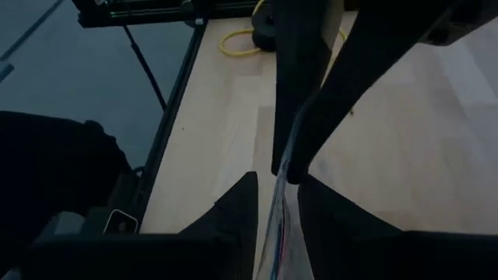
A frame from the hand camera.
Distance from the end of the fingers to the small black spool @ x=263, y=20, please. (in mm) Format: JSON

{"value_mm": 361}

